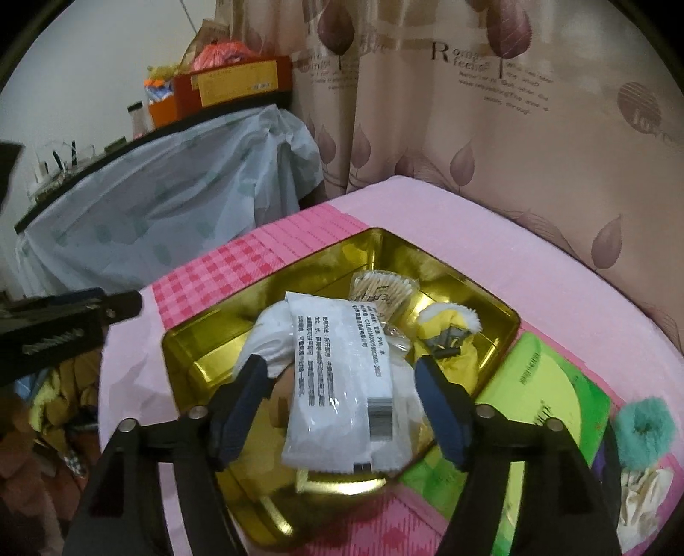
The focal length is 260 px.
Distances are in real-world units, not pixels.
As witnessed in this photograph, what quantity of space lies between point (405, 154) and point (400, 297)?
1.362ft

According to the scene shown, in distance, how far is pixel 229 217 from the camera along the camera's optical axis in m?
0.685

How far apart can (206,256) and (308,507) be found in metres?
0.318

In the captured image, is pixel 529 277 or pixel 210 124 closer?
pixel 529 277

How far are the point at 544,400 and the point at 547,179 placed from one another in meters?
0.354

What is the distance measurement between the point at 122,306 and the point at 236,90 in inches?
27.97

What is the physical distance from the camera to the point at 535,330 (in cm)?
22.1

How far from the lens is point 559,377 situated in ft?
0.382

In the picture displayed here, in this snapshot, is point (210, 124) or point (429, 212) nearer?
point (429, 212)

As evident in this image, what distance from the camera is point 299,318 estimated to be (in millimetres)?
152

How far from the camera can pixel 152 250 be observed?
605 millimetres

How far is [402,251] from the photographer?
0.849ft

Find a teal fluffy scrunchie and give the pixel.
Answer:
(646, 432)

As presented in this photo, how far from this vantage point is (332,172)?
1.856ft

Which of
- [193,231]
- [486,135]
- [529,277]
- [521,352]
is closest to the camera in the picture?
[521,352]

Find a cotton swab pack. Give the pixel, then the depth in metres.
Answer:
(381, 291), 0.236 metres

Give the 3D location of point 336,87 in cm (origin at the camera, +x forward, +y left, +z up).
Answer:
(42.5, 1.1, 41.4)

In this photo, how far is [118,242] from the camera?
1.723 feet

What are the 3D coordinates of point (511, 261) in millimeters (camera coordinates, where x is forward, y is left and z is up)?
(303, -230, 39)

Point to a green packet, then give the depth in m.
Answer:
(547, 385), 0.115 m

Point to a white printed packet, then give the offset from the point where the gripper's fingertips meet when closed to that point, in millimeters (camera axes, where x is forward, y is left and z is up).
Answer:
(338, 385), offset (-6, 3, -10)

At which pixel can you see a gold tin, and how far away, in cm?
[188,355], 19.6 cm
